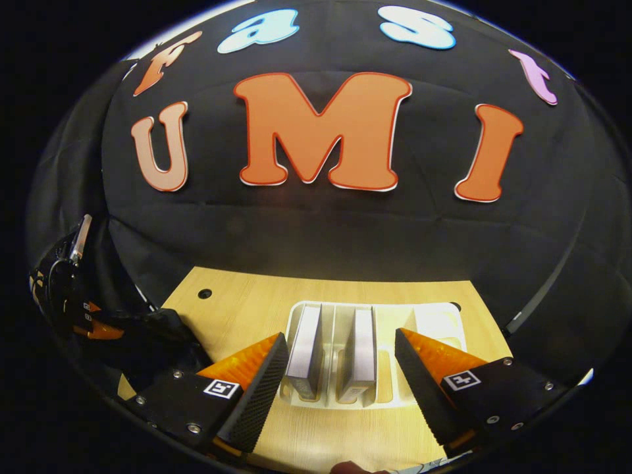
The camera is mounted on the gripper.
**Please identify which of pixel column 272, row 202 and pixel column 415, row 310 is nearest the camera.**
pixel column 415, row 310

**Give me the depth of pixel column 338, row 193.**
approximately 50.2 cm

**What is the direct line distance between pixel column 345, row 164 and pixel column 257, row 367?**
approximately 45.0 cm

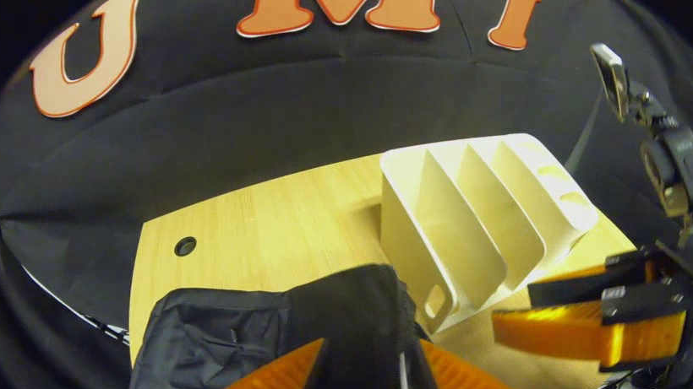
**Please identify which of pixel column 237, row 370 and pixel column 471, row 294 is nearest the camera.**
pixel column 237, row 370

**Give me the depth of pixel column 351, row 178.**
approximately 61.9 cm

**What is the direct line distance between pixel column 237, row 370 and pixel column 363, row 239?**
approximately 33.0 cm

